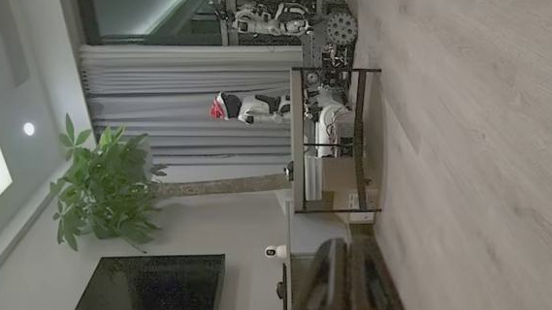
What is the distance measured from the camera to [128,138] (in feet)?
13.12

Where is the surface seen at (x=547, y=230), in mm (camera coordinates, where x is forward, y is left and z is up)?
(871, -525, -146)

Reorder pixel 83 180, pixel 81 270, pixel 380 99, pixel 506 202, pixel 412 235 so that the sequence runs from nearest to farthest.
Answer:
pixel 506 202 < pixel 412 235 < pixel 380 99 < pixel 81 270 < pixel 83 180

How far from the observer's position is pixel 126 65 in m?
4.07

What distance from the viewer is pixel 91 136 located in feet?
14.12

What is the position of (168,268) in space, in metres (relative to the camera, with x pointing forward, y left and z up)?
(3.072, 0.649, -0.708)

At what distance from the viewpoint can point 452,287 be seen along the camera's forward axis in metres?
1.44

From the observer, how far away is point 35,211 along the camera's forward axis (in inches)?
152.06

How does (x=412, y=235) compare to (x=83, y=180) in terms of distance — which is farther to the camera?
(x=83, y=180)

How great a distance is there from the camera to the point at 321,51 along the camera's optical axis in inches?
135.01

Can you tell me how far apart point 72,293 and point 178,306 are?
753 mm

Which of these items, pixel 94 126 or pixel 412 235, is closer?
pixel 412 235

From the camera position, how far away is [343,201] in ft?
8.22

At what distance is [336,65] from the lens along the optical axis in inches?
140.20

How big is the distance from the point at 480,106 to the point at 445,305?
2.301ft

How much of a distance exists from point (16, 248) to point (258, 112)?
6.130 ft

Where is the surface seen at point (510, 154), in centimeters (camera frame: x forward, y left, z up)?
(102.5, -52.5, 0.1)

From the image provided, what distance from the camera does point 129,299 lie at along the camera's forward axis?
2903 mm

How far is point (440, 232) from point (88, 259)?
2.54 meters

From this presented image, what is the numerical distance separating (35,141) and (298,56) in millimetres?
2208

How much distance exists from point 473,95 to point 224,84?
9.597 feet

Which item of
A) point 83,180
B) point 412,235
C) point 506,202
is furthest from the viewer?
point 83,180
